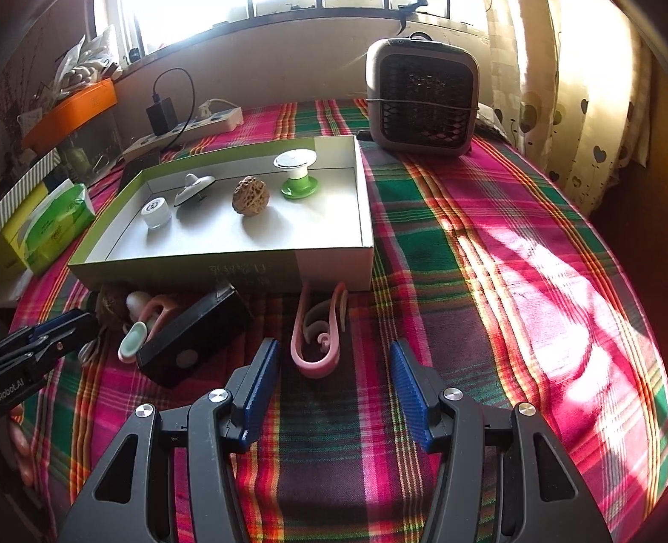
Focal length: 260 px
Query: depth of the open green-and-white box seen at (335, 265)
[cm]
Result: 13.1
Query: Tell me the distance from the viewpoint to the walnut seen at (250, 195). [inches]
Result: 7.2
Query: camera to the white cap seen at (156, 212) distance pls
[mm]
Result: 192
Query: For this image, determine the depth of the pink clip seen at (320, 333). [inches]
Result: 5.0
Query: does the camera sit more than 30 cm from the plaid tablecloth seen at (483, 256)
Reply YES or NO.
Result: NO
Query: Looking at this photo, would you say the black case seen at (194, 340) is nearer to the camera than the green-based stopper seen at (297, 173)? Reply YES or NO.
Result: YES
